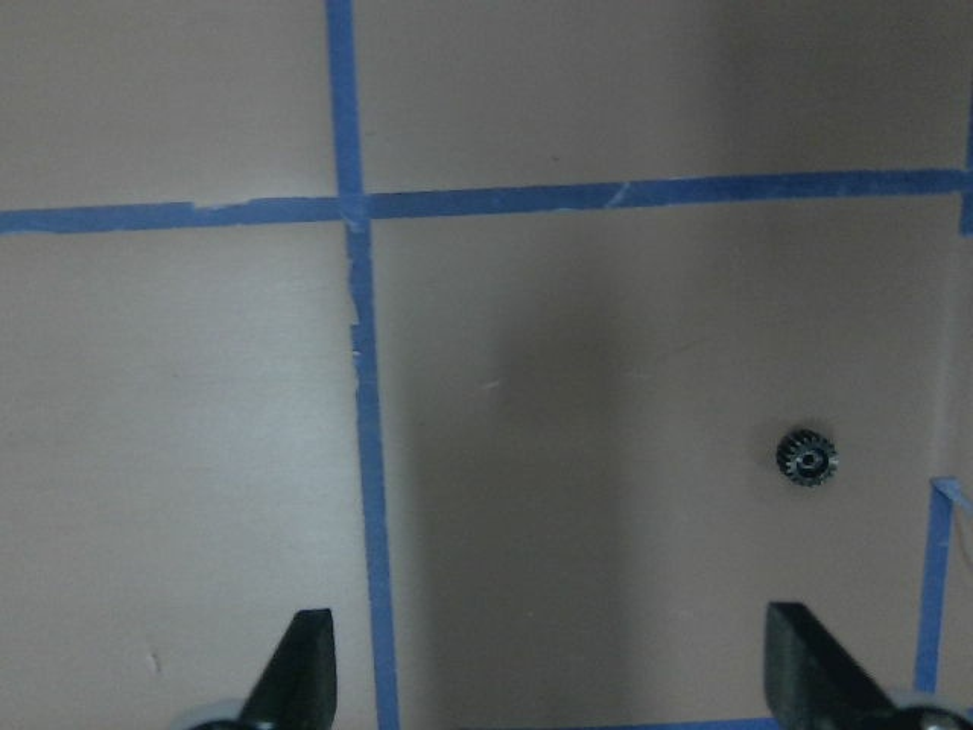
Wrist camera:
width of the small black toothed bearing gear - 0.024 m
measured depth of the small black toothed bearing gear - 0.292 m
